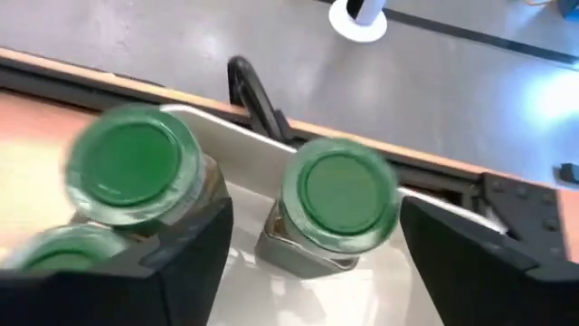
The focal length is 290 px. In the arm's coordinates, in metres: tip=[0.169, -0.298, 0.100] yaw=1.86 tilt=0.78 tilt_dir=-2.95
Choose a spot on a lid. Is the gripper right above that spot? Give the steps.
Lid: at (340, 184)
Going straight down, the gripper lands at: (316, 211)
Offset right in the picture ≈ 0.008 m
Offset up in the picture ≈ 0.008 m
Picture right, in the arm's axes = (cos(yaw), sin(yaw)) = (cos(1.86), sin(1.86)) = (-0.285, 0.958)
Picture up, in the arm's axes = (-sin(yaw), cos(yaw)) = (-0.958, -0.285)
Move = offset right × picture right + offset up × picture up = 0.008 × (-0.285, 0.958) + 0.008 × (-0.958, -0.285) = (-0.010, 0.005) m
Target = tip + move = (0.169, -0.298) + (-0.010, 0.005) = (0.159, -0.293) m
Length of the move = √((-0.010)² + 0.005²) = 0.011 m
Lined up (within 0.02 m)? 0.011 < 0.02, so yes
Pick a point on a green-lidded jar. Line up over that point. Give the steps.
Green-lidded jar: at (143, 177)
Going straight down, the gripper lands at: (316, 211)
Offset right in the picture ≈ -0.061 m
Offset up in the picture ≈ 0.008 m
Picture right, in the arm's axes = (cos(yaw), sin(yaw)) = (cos(1.86), sin(1.86)) = (-0.285, 0.958)
Picture up, in the arm's axes = (-sin(yaw), cos(yaw)) = (-0.958, -0.285)
Move = offset right × picture right + offset up × picture up = -0.061 × (-0.285, 0.958) + 0.008 × (-0.958, -0.285) = (0.010, -0.061) m
Target = tip + move = (0.169, -0.298) + (0.010, -0.061) = (0.179, -0.359) m
Length of the move = √(0.010² + (-0.061)²) = 0.062 m
Lined up already (within 0.02 m)? 0.062 ≥ 0.02, so no
